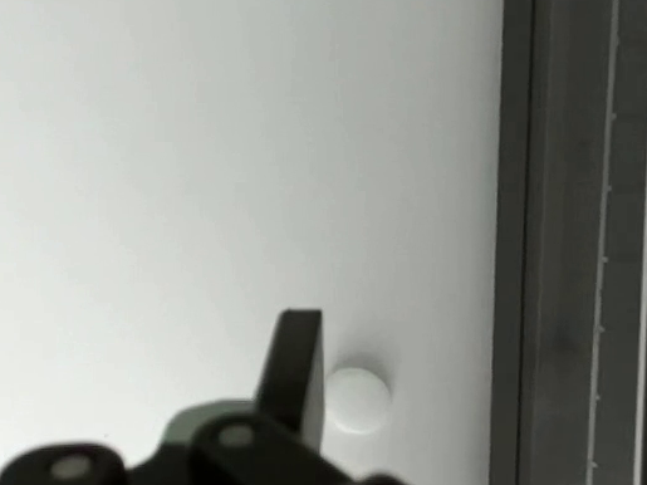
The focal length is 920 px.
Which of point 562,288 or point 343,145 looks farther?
point 343,145

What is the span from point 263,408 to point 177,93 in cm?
27.0

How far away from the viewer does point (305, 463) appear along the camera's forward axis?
0.11 m

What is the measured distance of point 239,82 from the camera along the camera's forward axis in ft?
1.24

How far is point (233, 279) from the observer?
39.0 cm

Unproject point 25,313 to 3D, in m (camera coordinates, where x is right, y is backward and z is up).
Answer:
(-0.119, -0.384, -0.029)

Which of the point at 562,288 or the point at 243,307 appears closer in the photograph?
the point at 562,288

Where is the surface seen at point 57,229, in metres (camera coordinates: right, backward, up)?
(-0.106, -0.381, 0.005)

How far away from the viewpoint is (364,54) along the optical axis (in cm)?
38.2

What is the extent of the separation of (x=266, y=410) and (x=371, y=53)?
0.28m

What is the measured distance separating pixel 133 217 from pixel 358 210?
0.302 feet

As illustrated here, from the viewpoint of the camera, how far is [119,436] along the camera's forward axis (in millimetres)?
395

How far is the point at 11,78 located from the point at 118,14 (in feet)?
0.16

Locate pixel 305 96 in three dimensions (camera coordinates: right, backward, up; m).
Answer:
(-0.007, -0.382, 0.061)

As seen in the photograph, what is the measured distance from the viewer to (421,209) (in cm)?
39.3

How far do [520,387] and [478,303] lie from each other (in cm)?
4.5

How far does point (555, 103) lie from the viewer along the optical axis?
33.3 centimetres

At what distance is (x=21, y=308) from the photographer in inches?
15.12

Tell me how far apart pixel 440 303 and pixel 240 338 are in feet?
0.29

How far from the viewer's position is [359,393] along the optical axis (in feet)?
1.31

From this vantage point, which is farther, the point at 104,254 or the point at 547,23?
the point at 104,254
